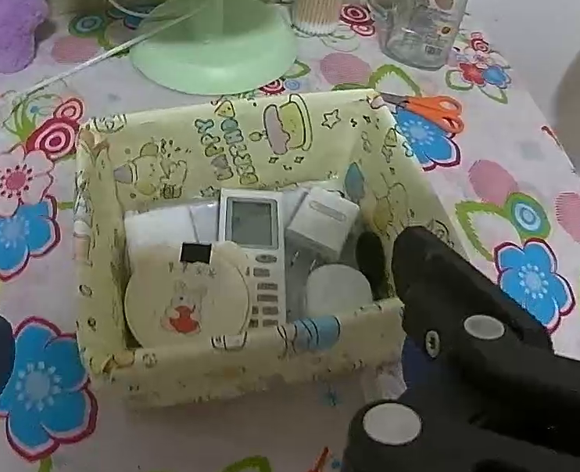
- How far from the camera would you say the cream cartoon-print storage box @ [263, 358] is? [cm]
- 20.8 cm
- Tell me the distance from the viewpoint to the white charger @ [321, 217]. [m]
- 0.326 m
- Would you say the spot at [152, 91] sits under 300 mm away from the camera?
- no
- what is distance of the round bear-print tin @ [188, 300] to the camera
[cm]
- 27.1 cm
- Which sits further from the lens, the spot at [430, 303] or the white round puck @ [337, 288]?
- the white round puck @ [337, 288]
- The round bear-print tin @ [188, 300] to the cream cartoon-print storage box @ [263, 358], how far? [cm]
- 8.0 cm
